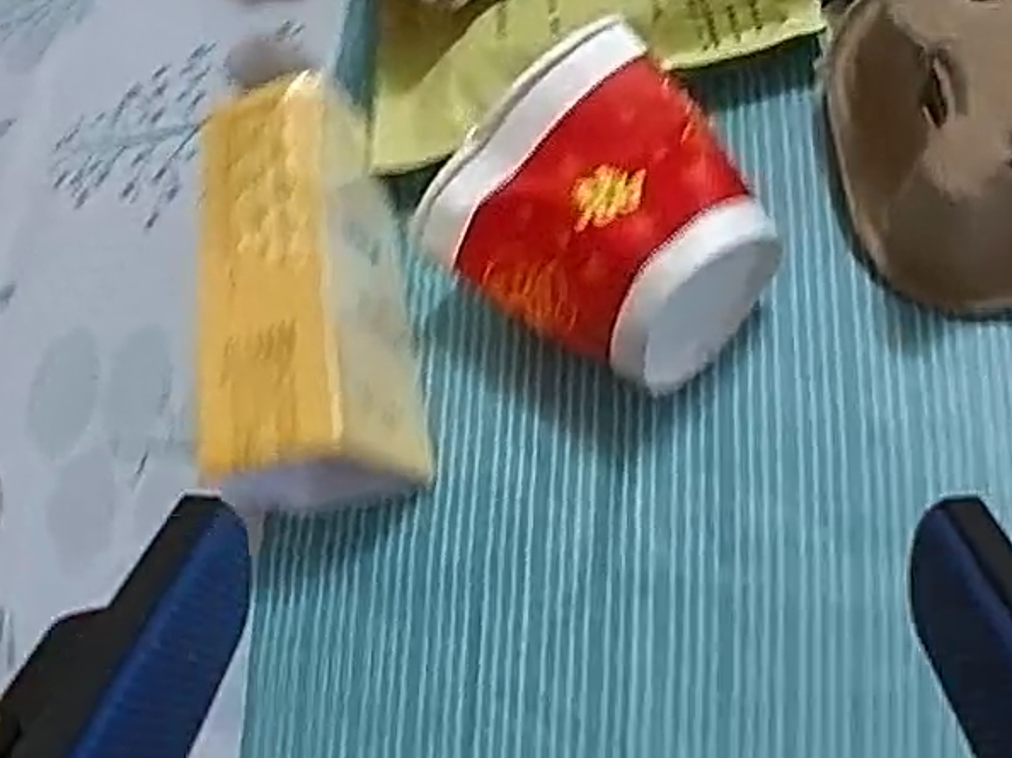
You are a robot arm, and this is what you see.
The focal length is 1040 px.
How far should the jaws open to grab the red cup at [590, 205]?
8.5 centimetres
